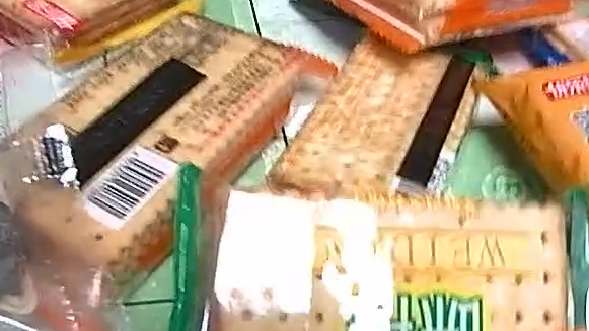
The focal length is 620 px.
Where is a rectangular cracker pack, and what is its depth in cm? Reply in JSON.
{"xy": [391, 120], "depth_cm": 18.6}
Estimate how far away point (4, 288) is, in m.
0.124
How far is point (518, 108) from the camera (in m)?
0.185
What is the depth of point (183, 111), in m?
0.179
